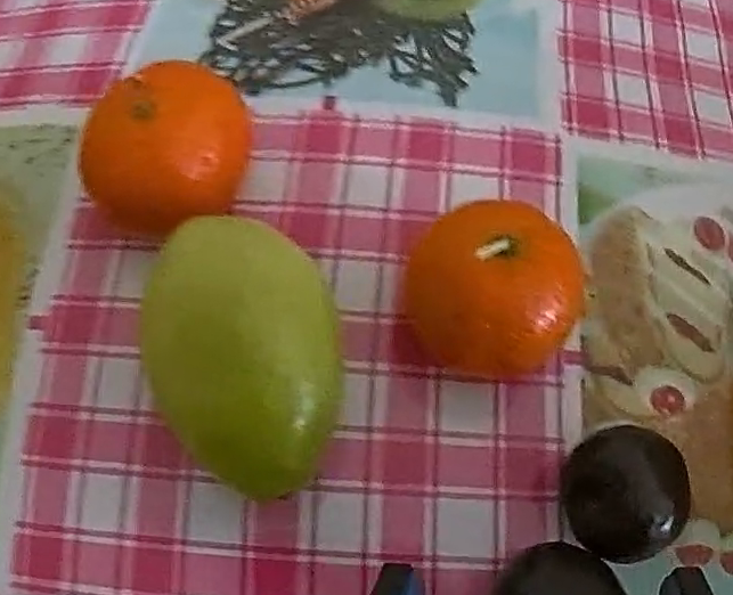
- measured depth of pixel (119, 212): 14.1 cm
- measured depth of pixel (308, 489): 13.8 cm
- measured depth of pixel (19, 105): 17.8 cm
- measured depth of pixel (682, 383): 14.9 cm
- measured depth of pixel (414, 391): 14.8 cm
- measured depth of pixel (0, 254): 16.0 cm
